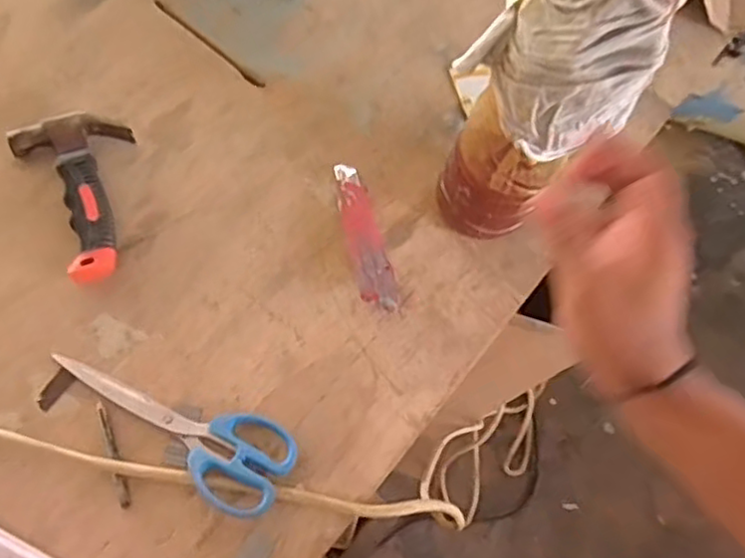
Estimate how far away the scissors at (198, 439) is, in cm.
51.3
